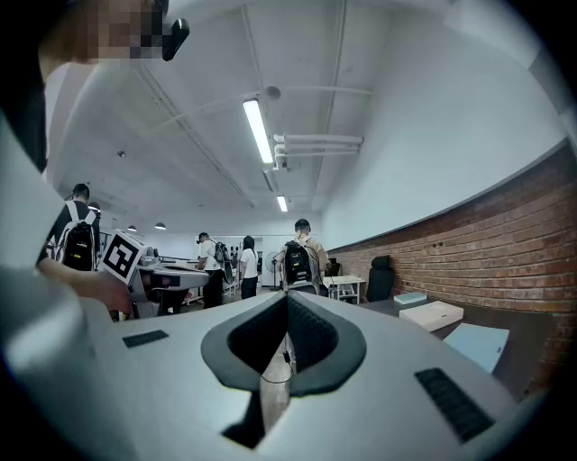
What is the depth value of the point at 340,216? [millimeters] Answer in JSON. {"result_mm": 3069}
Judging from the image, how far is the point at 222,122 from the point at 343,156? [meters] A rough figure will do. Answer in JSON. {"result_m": 2.40}
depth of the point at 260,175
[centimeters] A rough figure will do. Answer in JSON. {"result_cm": 357}
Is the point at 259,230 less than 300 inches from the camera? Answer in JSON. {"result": true}
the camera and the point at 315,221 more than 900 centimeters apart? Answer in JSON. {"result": false}
